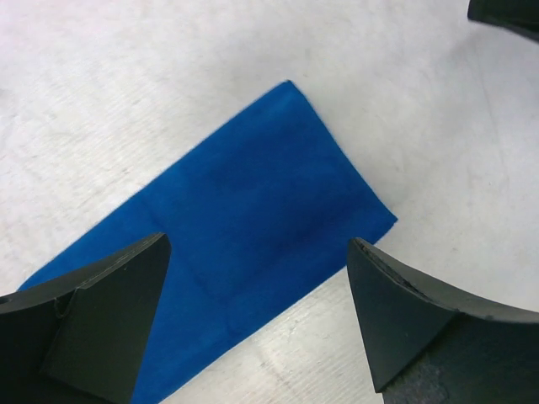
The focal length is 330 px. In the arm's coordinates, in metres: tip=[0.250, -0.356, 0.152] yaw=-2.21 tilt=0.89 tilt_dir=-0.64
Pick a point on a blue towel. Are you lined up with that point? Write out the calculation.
Blue towel: pixel (261, 208)
Where the gripper would land, going straight down: (264, 226)
Error right in the image: about -0.003 m
Error up in the image: about 0.015 m
Image right, in the arm's axes = (cos(yaw), sin(yaw)) = (cos(-2.21), sin(-2.21)) = (-0.597, -0.803)
Image up, in the arm's axes = (-sin(yaw), cos(yaw)) = (0.803, -0.597)
Move = error right * image right + error up * image up = -0.003 * (-0.597, -0.803) + 0.015 * (0.803, -0.597) = (0.014, -0.007) m
Goal = tip + move = (0.250, -0.356) + (0.014, -0.007) = (0.264, -0.363) m
Distance to move = sqrt(0.014^2 + (-0.007)^2) = 0.016 m
Lined up (within 0.02 m)? 0.016 < 0.02, so yes
